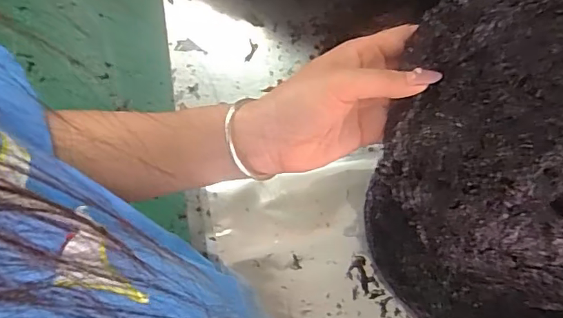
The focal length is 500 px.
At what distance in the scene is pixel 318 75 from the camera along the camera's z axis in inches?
12.67

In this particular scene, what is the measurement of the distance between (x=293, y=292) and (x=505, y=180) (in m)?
0.238

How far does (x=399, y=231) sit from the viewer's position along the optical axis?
43.8cm

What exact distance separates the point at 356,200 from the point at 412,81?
19.7cm

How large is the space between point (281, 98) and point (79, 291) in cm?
16.2

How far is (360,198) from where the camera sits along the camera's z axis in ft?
1.637

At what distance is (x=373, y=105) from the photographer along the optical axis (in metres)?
0.360

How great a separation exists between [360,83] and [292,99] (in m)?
0.044

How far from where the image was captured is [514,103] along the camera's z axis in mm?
311

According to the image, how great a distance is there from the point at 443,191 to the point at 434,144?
0.033m

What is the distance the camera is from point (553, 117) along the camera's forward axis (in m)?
0.298

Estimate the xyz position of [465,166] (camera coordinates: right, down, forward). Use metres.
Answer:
(0.125, 0.005, 0.332)

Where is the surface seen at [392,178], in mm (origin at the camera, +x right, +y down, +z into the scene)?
(79, 14, 352)

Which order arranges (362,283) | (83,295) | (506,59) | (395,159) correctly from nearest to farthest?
(83,295), (506,59), (395,159), (362,283)

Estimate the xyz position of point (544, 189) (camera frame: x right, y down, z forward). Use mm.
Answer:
(168, 19, 309)

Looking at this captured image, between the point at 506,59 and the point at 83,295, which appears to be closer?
the point at 83,295

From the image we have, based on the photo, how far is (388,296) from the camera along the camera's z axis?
0.471m

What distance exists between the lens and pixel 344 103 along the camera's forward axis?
321 mm

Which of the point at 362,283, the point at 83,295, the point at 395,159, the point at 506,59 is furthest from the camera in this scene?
the point at 362,283

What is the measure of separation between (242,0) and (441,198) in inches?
14.10

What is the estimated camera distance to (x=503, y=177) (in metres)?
0.319

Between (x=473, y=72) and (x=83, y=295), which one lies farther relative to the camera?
(x=473, y=72)
